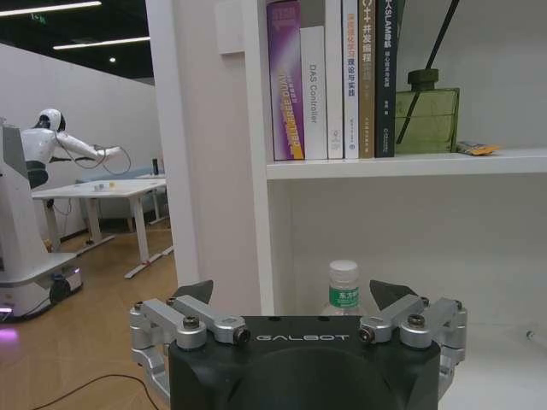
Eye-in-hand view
Tell me the distance from the viewpoint to the surface at (478,242). Give it in mm.
Close to 623 mm.
What's the depth of the surface at (95,89) in this frame (mm)?
Depth: 4366 mm.
Which sits in front relative to the camera, the surface at (391,181) or the surface at (96,151)?
That would be the surface at (391,181).
For this image, determine the depth of the surface at (105,214). Give it in mm.
It's roughly 4200 mm from the lens.
I'd like to know the distance between the surface at (391,181) and the surface at (95,89). Give it in mm.
That's roughly 4779 mm.
Quick one: depth of the surface at (448,144) (mm)?
About 478 mm from the camera.
how far away is the surface at (105,214) from the surface at (96,151)
Give it in mm.
Just about 1898 mm.
